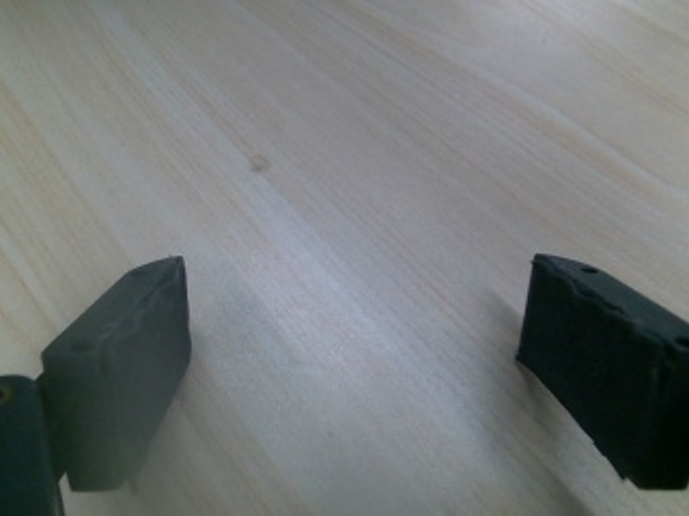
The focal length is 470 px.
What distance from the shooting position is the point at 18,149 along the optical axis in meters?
0.134

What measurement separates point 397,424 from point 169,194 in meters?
0.084

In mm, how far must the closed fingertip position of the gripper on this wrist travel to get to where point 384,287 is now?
8

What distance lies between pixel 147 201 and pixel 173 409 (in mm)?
58

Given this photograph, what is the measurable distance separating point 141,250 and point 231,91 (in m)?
0.061

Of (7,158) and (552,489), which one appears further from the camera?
(7,158)

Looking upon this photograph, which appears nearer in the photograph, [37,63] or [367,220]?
[367,220]

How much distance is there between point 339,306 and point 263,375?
2.4 cm

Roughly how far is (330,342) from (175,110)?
89 millimetres

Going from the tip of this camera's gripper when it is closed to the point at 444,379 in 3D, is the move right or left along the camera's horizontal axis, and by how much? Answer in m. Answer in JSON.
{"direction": "right", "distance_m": 0.020}

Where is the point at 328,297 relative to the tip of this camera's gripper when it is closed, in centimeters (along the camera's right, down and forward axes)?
(-0.6, 0.3, 0.0)

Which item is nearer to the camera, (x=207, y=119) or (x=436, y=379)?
(x=436, y=379)

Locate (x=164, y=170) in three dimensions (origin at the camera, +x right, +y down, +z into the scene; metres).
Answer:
(-0.051, -0.025, 0.130)

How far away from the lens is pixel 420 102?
0.481 ft

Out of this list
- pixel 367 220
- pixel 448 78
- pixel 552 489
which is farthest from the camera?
pixel 448 78

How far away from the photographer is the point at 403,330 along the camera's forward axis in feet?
0.360

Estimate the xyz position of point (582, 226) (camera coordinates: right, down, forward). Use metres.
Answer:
(0.062, -0.008, 0.125)

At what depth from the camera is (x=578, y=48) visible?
0.161 meters

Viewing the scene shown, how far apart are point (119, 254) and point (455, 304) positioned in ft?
0.279

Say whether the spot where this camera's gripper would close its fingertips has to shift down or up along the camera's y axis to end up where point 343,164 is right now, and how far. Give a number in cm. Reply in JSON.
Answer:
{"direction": "up", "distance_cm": 3.3}

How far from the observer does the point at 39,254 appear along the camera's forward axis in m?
0.116

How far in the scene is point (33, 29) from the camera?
16.2cm

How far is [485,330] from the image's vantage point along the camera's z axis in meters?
0.111

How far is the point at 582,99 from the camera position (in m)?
0.149

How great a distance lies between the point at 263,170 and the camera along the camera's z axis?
0.431 feet

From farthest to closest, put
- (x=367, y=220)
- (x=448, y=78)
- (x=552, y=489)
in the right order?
(x=448, y=78), (x=367, y=220), (x=552, y=489)

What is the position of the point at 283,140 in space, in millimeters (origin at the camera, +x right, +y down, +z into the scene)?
(-18, -35, 137)
